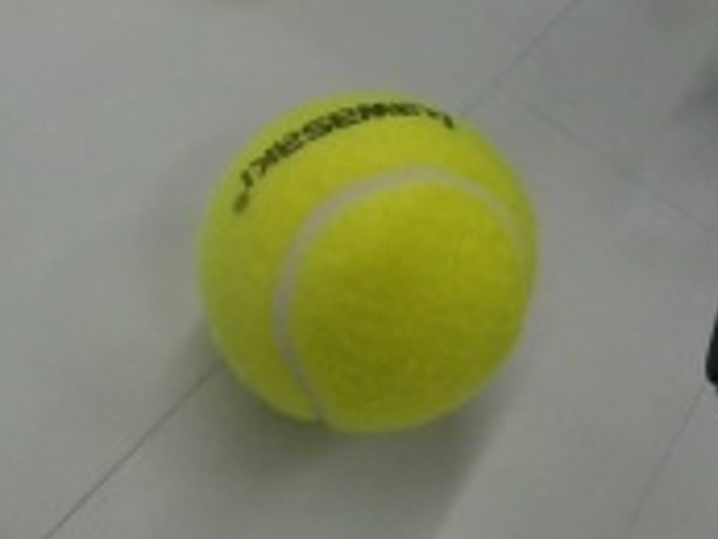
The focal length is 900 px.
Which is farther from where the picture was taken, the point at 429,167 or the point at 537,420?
the point at 537,420

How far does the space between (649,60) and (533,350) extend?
5.16 inches

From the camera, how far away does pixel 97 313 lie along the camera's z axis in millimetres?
196

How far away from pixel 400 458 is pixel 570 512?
4.0cm

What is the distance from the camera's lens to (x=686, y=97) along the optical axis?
301 millimetres

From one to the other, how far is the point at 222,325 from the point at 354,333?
29 millimetres

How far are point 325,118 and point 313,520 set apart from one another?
81mm

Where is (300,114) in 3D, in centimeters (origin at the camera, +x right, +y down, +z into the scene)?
(-1.1, -2.9, 17.0)

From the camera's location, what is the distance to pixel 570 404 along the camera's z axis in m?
0.219

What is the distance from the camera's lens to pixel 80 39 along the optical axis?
0.242m

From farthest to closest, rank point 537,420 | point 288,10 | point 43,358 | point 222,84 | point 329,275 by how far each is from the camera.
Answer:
point 288,10
point 222,84
point 537,420
point 43,358
point 329,275

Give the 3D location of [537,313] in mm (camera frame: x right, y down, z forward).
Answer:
(44, 11, 232)

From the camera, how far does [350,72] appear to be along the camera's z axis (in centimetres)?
26.4

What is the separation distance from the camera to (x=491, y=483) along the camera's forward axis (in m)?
0.201

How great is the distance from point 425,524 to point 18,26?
0.168 metres

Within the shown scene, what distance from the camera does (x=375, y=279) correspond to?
152mm

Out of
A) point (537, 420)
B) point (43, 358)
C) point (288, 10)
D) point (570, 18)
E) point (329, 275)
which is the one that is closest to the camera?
point (329, 275)

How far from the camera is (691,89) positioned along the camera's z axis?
0.304 metres

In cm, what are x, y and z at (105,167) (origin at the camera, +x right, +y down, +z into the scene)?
(-6.3, -2.5, 22.0)

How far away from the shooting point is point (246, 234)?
159 mm

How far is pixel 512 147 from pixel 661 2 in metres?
0.105

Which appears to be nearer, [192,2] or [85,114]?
[85,114]

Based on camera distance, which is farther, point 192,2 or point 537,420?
point 192,2
